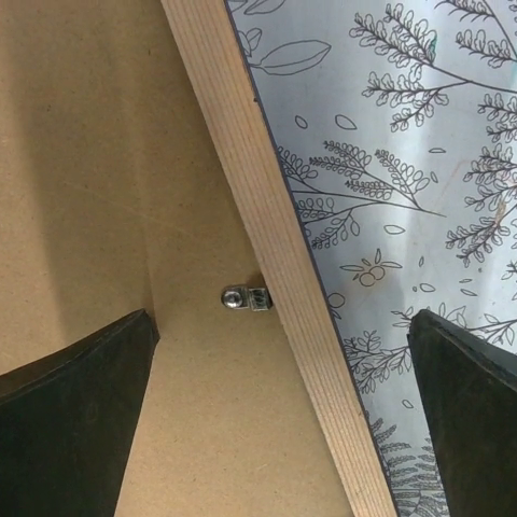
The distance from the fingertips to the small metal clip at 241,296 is 1.5 centimeters.
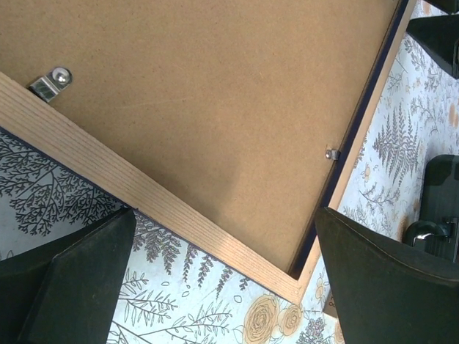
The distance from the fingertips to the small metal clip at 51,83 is 8.9 centimeters.
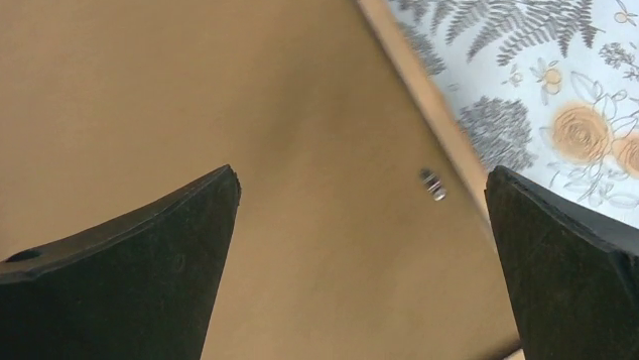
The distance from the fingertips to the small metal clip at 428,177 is 14.5 centimeters.
